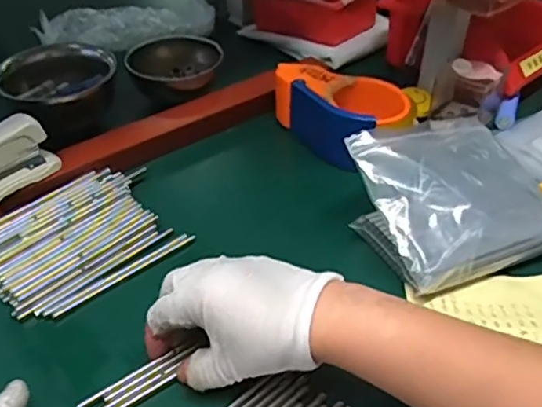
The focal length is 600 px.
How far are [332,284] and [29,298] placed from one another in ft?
0.787

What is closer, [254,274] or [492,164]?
[254,274]

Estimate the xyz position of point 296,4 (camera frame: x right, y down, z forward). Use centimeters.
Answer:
(3.0, -24.7, 76.2)

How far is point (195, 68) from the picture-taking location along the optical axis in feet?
2.320

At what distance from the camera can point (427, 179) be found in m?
0.486

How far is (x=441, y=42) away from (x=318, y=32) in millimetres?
167

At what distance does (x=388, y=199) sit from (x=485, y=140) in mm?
133

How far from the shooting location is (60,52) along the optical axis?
0.635 meters

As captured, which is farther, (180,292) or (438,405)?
(180,292)

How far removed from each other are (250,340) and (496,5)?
1.328ft

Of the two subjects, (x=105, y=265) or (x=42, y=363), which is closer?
(x=42, y=363)

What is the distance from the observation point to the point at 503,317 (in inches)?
17.43

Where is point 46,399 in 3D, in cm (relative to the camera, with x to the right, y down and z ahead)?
(-14.9, 13.0, 38.0)

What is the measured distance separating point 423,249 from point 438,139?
0.375 feet

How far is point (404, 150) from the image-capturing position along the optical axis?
0.496 m

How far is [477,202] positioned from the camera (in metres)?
0.477

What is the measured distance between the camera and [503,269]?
0.477 metres

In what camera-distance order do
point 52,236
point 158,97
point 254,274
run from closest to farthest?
point 254,274
point 52,236
point 158,97

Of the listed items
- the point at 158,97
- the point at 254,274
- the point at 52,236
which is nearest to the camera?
the point at 254,274

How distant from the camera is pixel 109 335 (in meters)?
0.426

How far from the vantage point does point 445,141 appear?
1.714ft

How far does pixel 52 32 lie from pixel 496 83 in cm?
52.7

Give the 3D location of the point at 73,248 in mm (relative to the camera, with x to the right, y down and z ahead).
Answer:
(-164, 37, 484)
